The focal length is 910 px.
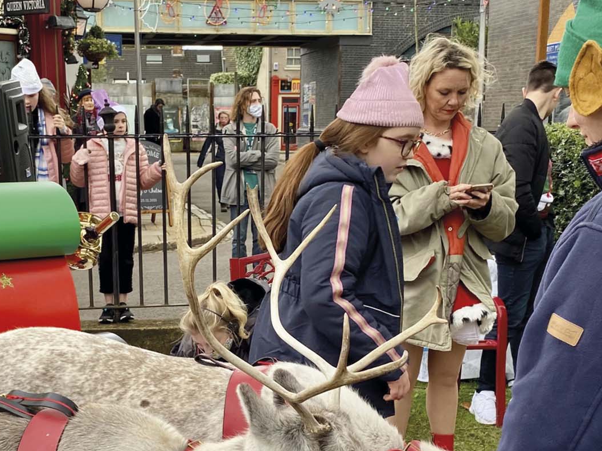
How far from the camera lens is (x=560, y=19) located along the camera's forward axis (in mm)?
21883

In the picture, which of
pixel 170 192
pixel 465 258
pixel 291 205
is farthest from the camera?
pixel 465 258

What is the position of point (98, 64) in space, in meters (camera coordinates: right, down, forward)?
(-4.35, -3.43, 19.71)

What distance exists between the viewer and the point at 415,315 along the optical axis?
14.6 ft

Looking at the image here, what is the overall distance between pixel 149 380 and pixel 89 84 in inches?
687

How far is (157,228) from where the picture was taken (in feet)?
54.1

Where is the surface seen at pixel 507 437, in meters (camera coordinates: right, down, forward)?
(0.42, 0.43, 1.84)

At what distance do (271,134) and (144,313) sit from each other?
200cm

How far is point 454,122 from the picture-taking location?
15.7 feet

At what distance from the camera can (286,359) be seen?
329 centimetres

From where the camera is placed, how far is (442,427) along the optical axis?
15.8 ft

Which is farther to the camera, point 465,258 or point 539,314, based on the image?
point 465,258

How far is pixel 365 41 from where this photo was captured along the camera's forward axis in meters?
38.5

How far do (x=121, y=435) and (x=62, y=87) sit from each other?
15.9 meters

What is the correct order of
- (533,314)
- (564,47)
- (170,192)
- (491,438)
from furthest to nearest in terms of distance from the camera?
(491,438) → (170,192) → (564,47) → (533,314)

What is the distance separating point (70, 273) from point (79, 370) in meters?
1.17

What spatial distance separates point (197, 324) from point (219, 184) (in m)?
7.46

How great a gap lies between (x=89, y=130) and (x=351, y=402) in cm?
975

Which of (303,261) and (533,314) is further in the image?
(303,261)

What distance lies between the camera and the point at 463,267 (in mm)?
4832

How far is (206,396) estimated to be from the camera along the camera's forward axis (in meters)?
3.29

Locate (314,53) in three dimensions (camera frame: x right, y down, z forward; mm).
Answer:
(538, -7846, 43436)
